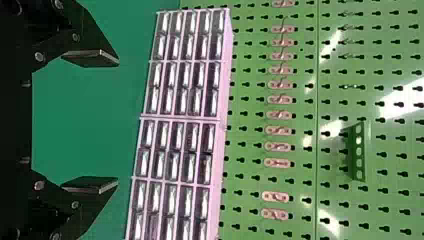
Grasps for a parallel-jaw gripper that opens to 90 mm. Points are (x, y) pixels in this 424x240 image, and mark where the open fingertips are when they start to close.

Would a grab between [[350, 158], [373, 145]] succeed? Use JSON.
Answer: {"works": true}

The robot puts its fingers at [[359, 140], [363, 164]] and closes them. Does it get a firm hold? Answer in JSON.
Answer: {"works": false, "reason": "too_narrow"}

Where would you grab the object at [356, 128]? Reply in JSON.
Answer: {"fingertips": [[348, 153], [374, 152]]}

